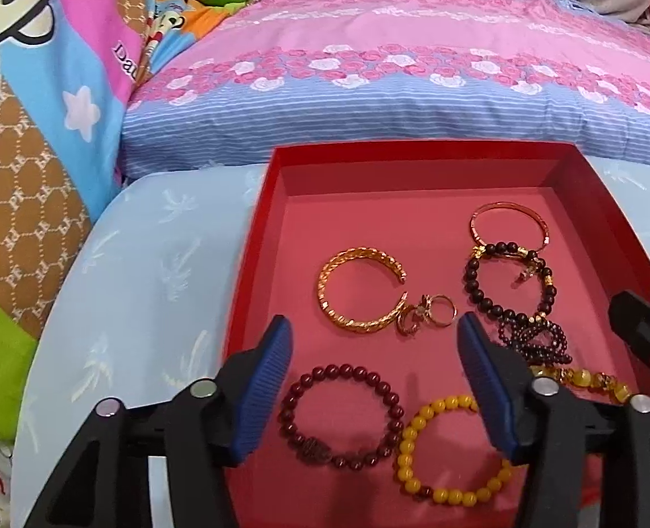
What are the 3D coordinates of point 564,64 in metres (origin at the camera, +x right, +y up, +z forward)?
(0.333, 0.280, 0.349)

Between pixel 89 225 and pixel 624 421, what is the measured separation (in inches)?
16.06

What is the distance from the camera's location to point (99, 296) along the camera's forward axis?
24.5cm

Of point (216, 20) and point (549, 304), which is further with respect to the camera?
point (216, 20)

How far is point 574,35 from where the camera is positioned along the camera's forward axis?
451 millimetres

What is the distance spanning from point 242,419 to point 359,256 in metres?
0.17

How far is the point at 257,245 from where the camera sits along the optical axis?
20.5 centimetres

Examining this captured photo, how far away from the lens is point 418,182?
0.26 meters

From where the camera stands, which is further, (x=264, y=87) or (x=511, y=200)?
(x=264, y=87)

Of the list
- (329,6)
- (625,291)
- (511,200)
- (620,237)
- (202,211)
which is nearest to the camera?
(625,291)

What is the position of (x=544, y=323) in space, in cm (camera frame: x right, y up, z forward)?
(12.6, -3.8, 17.3)

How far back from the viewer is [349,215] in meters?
0.26

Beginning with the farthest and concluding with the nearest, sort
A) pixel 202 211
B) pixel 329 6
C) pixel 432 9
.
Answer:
pixel 329 6, pixel 432 9, pixel 202 211

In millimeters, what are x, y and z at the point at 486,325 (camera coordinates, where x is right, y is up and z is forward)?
(96, -39, 193)

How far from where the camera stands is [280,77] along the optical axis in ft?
1.14

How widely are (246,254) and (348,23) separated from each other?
469 mm

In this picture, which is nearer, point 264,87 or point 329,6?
point 264,87

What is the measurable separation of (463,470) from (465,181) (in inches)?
8.21

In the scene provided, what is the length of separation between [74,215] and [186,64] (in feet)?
0.94

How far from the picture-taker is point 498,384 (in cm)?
7.4

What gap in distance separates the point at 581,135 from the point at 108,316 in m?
0.48

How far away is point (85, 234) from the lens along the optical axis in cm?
29.6

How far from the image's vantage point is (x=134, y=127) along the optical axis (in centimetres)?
34.7
